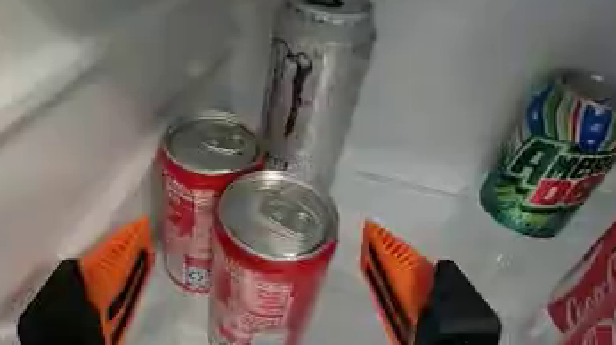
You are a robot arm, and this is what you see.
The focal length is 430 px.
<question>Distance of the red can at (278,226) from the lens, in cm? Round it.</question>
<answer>around 19 centimetres</answer>
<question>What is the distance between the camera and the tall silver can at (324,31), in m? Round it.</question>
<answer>around 0.25 metres</answer>
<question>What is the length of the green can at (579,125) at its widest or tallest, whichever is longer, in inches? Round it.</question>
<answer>around 5 inches</answer>
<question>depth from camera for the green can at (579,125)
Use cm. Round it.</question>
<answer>around 28 centimetres</answer>
